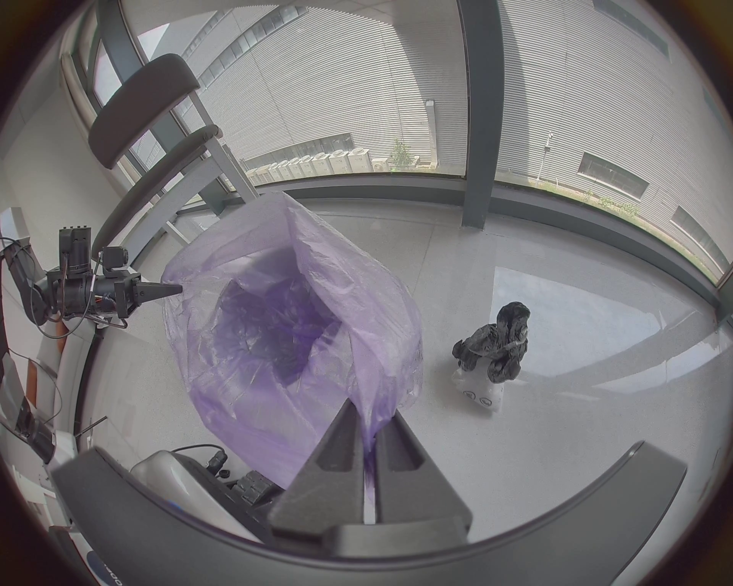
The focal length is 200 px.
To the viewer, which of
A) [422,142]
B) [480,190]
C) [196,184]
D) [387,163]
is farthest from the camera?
[387,163]

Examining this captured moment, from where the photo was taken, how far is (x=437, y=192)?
55.2 centimetres

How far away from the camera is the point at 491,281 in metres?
0.414

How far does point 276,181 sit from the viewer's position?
35.01 inches

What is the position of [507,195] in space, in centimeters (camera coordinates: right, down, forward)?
(41.0, -28.5, 46.2)

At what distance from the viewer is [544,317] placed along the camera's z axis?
33.9 centimetres

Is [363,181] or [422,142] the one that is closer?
[422,142]

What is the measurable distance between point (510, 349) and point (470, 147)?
0.401 metres

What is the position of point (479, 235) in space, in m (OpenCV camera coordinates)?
(0.311, -0.158, 0.487)

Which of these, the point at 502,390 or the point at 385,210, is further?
the point at 385,210

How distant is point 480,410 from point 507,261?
13.78 inches

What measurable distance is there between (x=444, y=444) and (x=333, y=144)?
90.6cm

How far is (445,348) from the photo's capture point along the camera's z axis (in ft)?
1.221

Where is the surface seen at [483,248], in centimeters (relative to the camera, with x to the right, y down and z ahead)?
(30.6, -11.8, 46.4)

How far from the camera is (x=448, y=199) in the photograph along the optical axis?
21.74 inches

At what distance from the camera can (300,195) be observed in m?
0.802

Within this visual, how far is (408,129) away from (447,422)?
28.98 inches

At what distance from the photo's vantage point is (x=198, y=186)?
27.2cm

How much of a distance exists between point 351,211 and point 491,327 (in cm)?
59.0

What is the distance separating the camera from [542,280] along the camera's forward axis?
0.378 meters

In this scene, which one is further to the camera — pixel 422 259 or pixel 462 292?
pixel 422 259

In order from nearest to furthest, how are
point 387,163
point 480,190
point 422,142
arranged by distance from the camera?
point 480,190 → point 422,142 → point 387,163

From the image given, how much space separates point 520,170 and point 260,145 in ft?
3.321
